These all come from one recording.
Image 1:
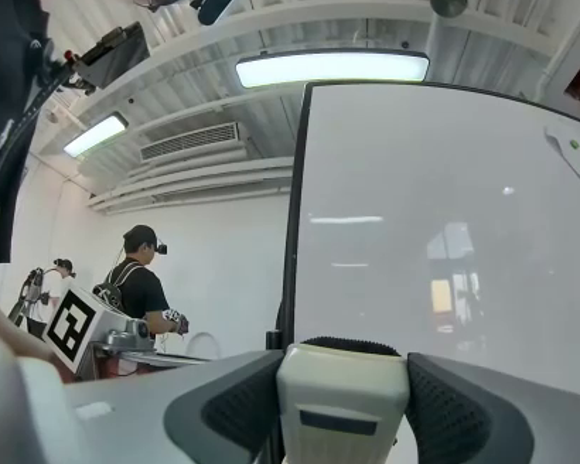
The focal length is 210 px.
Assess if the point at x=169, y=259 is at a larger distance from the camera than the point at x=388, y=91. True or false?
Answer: true
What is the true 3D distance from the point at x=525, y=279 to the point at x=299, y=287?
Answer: 38.3 centimeters
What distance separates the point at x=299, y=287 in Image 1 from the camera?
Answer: 31.6 centimeters
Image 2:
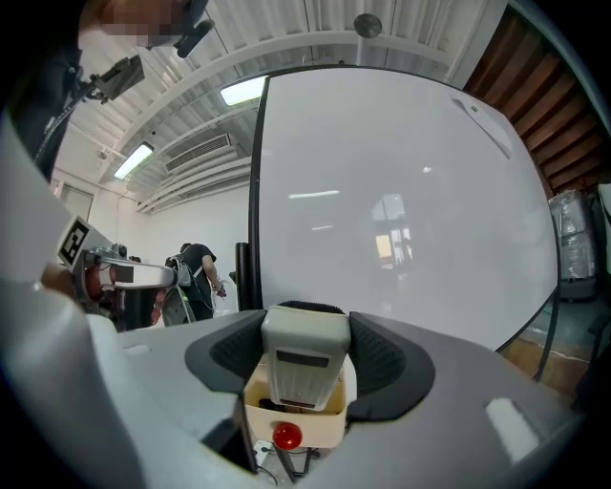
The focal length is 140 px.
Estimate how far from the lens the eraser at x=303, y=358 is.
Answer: 7.7 centimeters
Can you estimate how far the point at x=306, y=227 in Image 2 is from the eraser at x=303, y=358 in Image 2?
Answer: 17.6 centimeters
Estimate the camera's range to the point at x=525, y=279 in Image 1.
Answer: 21.0 centimeters
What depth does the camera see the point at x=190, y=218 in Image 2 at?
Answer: 237.8 centimeters
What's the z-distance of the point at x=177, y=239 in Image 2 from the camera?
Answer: 233.8 centimeters
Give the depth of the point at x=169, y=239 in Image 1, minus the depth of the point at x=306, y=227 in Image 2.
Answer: 260.7 centimeters
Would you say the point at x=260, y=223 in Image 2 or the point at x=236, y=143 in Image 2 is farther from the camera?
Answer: the point at x=236, y=143 in Image 2
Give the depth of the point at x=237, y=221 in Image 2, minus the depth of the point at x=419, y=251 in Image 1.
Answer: 194.7 centimeters
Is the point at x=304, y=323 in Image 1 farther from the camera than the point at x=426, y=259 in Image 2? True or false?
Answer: true
